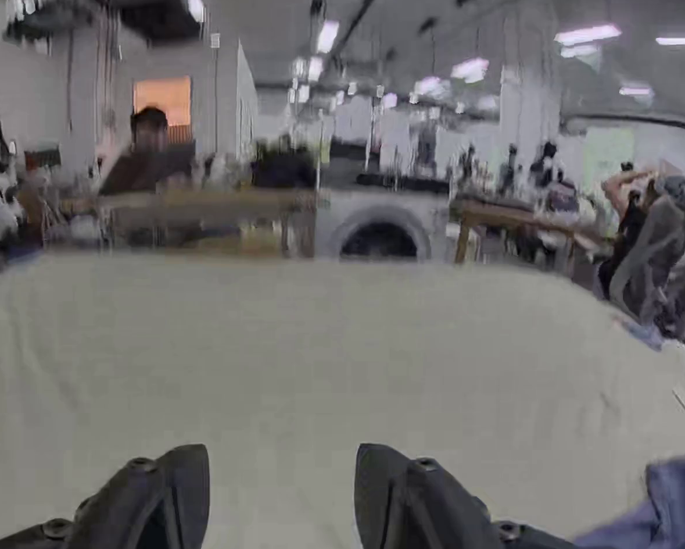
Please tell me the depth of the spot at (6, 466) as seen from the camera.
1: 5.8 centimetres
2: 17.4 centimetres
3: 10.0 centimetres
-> 2
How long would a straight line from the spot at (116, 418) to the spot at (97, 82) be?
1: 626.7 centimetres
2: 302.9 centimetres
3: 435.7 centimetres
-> 1
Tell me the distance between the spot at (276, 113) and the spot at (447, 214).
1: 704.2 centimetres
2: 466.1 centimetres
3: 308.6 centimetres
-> 1
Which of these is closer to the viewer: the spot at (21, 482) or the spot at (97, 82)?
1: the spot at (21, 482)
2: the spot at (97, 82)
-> 1
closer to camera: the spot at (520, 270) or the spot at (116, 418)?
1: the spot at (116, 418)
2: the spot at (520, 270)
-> 1
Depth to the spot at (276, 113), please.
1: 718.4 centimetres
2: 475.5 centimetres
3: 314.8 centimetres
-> 1
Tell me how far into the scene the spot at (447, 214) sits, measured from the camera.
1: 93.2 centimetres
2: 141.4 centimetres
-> 2
